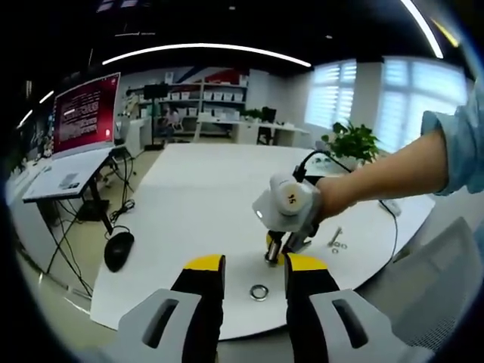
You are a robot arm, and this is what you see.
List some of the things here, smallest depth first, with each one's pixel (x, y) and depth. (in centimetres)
1. green potted plant: [352, 145]; 87.9 cm
2. computer monitor: [161, 90]; 291.1 cm
3. green potted plant: [252, 115]; 340.2 cm
4. computer monitor: [268, 114]; 376.4 cm

